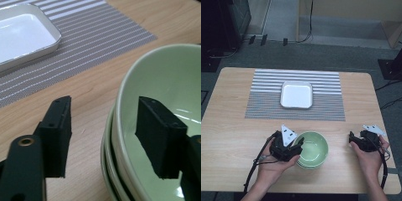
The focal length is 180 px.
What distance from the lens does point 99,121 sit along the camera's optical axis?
218 millimetres

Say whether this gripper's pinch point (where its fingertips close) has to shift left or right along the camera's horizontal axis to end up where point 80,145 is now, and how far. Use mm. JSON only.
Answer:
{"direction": "left", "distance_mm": 25}

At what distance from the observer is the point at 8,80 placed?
24.4 cm

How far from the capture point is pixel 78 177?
0.180 metres

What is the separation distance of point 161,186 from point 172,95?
0.082 metres

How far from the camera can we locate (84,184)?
0.176 m

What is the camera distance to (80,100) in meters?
0.235

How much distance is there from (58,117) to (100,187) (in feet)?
0.409

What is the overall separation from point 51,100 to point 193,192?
0.638 feet

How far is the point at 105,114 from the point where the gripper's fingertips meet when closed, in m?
0.112

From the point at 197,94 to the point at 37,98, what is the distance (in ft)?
0.594

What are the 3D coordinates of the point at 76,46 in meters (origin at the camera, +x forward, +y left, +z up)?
(0.298, 0.040, 0.089)

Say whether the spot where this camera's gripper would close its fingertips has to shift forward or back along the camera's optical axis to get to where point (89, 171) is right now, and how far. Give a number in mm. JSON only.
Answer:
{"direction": "forward", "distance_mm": 71}

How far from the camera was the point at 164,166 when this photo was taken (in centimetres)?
7.8

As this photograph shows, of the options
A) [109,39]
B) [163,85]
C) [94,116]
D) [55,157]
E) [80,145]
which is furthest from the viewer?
[109,39]

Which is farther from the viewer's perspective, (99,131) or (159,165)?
(99,131)

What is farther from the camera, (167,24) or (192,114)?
(167,24)

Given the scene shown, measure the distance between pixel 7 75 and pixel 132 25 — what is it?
0.242 metres

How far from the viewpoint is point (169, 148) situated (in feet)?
0.248

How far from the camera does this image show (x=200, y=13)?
0.392 m

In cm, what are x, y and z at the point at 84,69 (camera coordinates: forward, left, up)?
(26.9, 2.5, 4.7)

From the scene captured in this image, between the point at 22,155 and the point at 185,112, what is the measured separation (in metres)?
0.161

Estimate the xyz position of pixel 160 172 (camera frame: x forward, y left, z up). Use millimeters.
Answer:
(79, -25, -31)

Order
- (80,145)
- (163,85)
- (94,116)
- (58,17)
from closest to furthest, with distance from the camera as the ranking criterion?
(163,85) → (80,145) → (94,116) → (58,17)

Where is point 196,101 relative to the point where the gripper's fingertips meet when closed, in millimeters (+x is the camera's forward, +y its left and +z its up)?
(62, -86, 5)

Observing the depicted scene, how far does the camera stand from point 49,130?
0.072 metres

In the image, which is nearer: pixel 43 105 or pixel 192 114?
pixel 192 114
